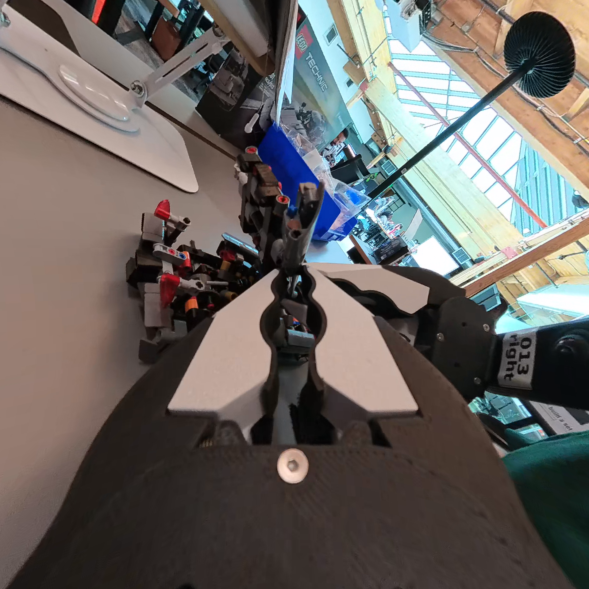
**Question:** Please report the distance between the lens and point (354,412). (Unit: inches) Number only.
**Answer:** 2.5

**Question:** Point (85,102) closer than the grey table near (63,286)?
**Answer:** no

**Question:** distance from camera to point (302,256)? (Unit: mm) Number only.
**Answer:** 126

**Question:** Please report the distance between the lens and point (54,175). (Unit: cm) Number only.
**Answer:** 18.4

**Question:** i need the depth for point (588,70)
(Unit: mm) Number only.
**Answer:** 2727

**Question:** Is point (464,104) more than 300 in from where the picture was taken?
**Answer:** no

